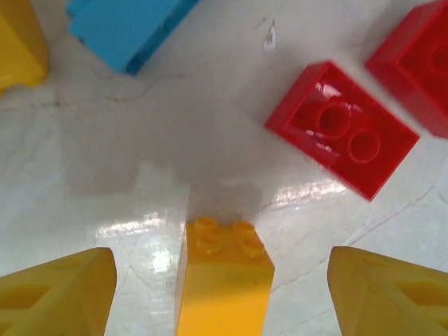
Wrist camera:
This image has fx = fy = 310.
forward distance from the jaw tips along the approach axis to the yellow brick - 8 mm
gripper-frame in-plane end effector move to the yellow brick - Right 2 mm, down 23 mm
